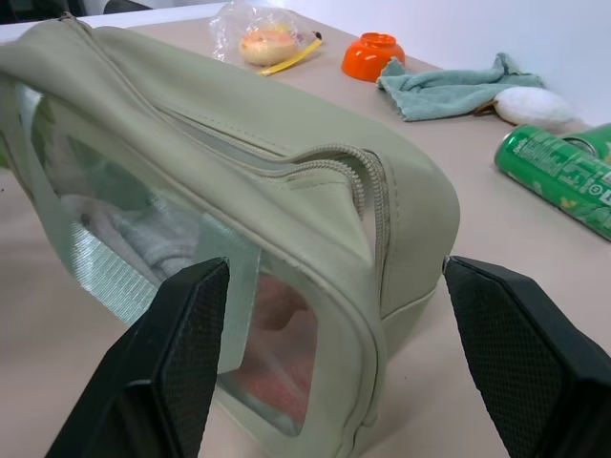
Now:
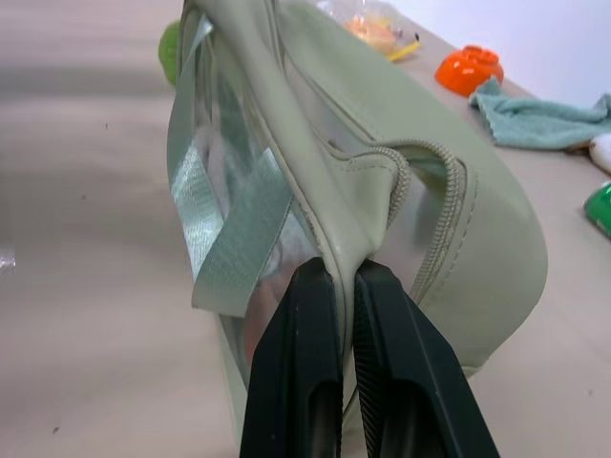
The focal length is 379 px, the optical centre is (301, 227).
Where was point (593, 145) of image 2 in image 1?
[496, 102]
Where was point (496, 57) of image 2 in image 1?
[393, 39]
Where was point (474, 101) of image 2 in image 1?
[380, 85]
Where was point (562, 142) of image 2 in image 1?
[468, 105]
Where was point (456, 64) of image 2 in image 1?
[358, 53]
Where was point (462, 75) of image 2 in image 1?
[366, 62]
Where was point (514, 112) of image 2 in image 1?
[419, 86]
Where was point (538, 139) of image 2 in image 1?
[445, 107]
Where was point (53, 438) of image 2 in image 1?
out of view
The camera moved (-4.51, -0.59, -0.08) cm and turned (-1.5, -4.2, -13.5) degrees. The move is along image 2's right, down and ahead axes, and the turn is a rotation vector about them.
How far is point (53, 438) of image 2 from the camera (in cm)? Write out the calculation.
Match in image 1: out of view, so can't triangulate
Depth by eye: about 17.5 cm
